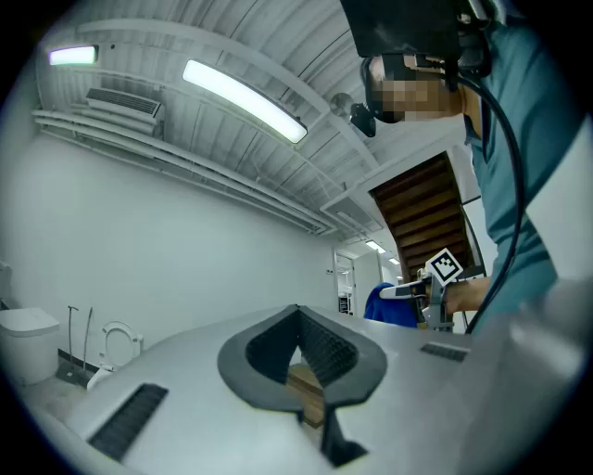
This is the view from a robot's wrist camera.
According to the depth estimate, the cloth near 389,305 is 0.3 m from the camera.
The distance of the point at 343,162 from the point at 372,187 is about 0.6 m.
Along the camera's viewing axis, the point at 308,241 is 2.7 m out.
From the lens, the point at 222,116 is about 1.2 m away.
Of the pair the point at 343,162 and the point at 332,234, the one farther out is the point at 332,234.
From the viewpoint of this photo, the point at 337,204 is 2.5 m away.
